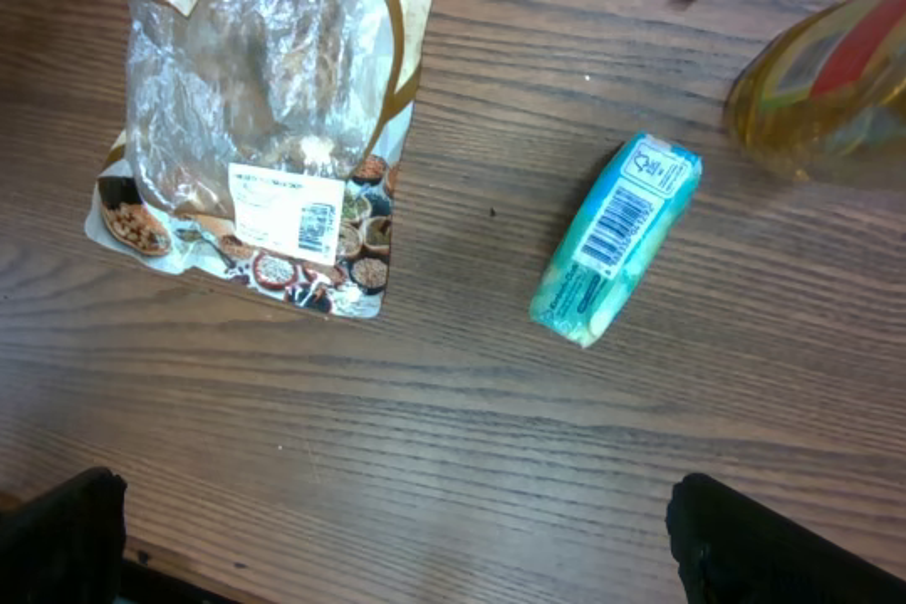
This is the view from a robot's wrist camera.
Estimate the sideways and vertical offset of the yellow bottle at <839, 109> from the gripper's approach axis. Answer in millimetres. 104 millimetres to the right, 59 millimetres up.
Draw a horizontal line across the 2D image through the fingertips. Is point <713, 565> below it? Yes.
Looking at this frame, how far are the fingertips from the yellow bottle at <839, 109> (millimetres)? 137 millimetres.
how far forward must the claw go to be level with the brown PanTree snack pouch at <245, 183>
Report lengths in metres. 0.163 metres.
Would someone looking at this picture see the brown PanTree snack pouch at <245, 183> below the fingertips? No.
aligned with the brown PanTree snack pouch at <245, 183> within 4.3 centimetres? No.
